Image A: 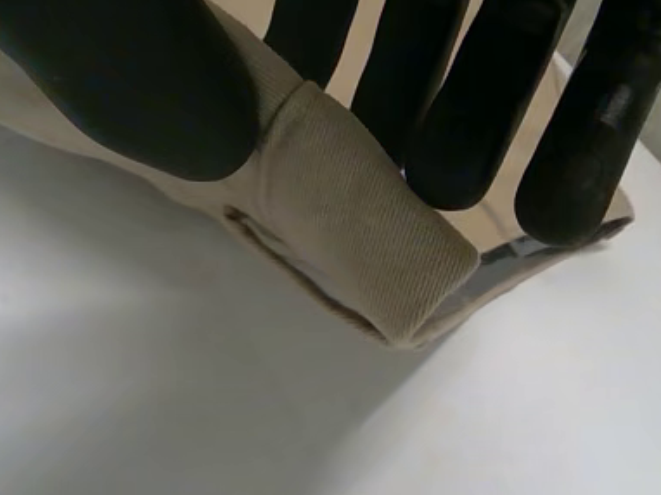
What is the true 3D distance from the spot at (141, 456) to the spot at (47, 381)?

31 mm.

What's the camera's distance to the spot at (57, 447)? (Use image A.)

171 mm.

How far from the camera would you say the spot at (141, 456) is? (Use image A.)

180 mm.

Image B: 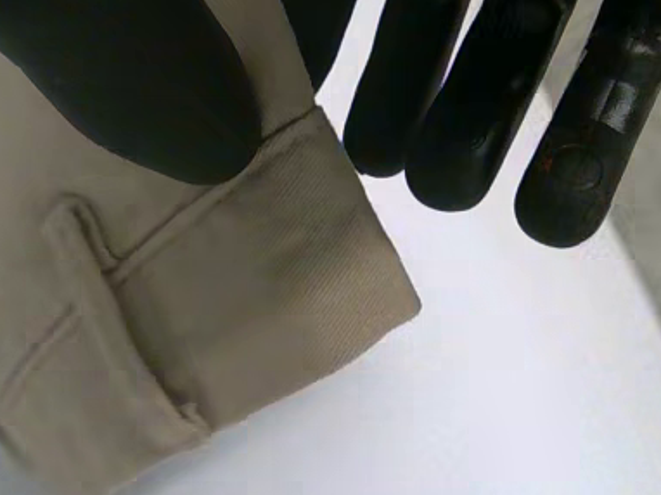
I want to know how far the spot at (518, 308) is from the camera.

500 mm.

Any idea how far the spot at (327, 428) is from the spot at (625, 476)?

286 mm.

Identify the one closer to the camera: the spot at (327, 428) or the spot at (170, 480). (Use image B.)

The spot at (170, 480).

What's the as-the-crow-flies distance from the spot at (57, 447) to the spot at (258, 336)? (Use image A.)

74 mm.

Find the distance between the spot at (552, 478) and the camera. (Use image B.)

446 mm.

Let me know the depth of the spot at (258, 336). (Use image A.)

227 mm.

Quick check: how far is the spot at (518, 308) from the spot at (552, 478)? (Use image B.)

119 mm.

